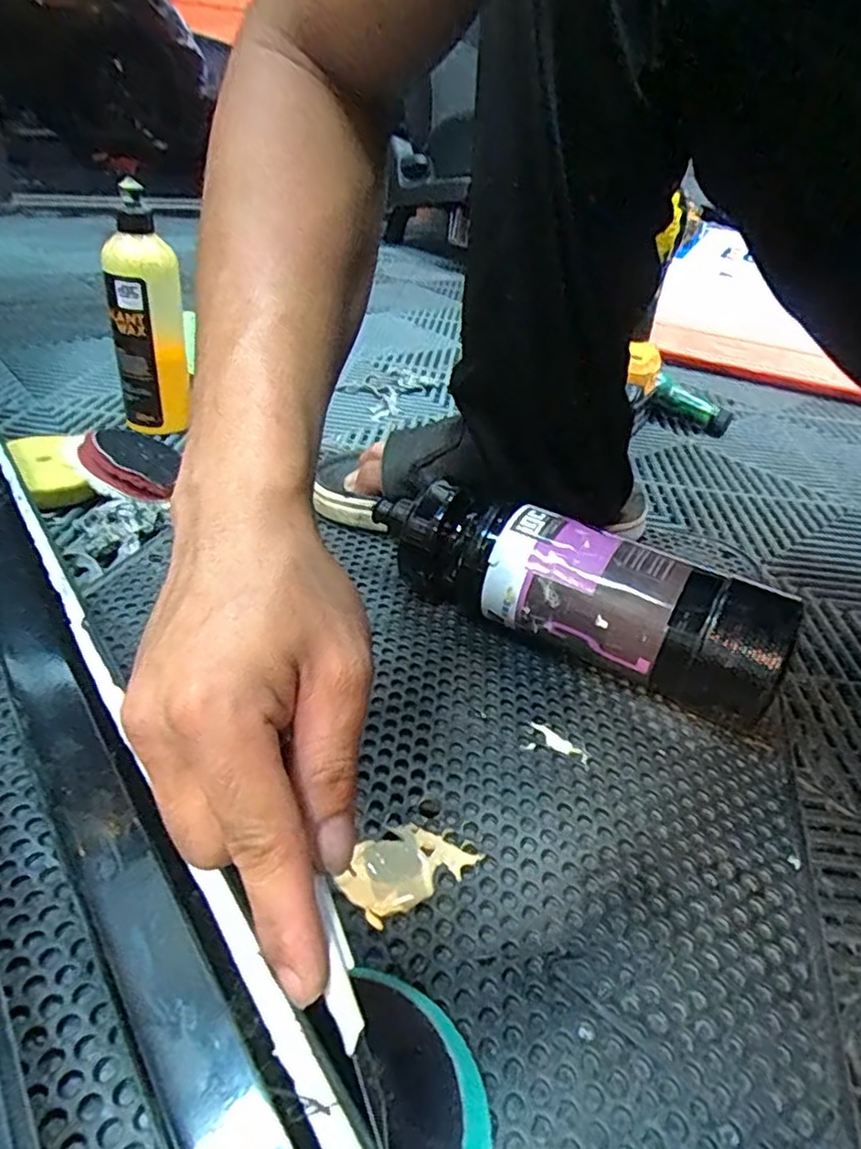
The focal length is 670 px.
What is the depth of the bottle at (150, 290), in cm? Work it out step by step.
Endpoints: (125, 176), (166, 435)
Actual size ≈ 24.4 cm
Size in the image = √((166 - 125)² + (435 - 176)²) = 262 px
Distance = focal length · actual size / size in the image = 670 · 24.4 / 262 = 62.4 cm
